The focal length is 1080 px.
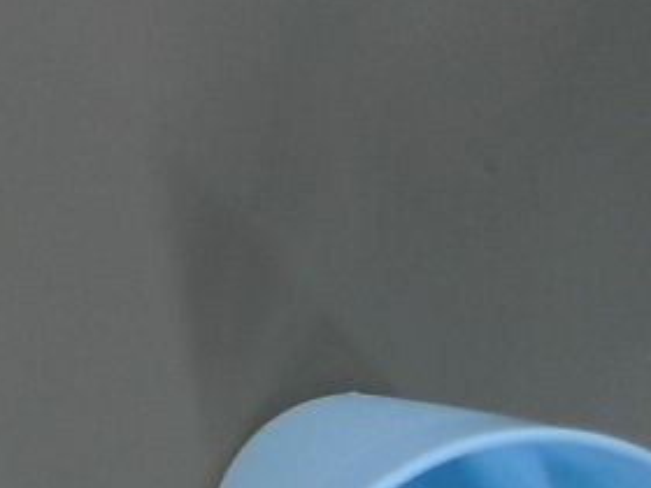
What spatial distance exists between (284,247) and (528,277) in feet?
0.178

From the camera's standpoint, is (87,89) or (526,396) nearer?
(87,89)

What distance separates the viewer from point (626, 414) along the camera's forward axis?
25.0 cm

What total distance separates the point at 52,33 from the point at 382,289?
0.087 m

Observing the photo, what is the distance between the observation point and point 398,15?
0.230 meters

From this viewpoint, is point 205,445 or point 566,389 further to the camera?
point 566,389

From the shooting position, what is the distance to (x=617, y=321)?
248 mm

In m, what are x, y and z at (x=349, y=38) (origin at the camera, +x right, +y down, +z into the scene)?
(0.005, -0.043, 0.227)

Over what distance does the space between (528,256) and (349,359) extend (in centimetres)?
4.5

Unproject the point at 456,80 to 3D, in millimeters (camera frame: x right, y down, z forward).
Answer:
(27, -35, 234)

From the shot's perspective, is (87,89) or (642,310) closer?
(87,89)

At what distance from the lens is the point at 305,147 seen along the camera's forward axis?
22.6cm

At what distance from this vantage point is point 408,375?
0.235 metres

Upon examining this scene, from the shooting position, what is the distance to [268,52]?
0.222m

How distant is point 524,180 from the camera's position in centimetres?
24.0

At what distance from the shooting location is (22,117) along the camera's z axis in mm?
209

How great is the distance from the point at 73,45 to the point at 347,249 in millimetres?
71

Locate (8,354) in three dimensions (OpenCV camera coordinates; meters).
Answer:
(-0.063, 0.022, 0.211)

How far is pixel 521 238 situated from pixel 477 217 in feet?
0.036

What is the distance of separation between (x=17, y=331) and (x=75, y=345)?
12 millimetres

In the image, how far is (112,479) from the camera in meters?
0.219
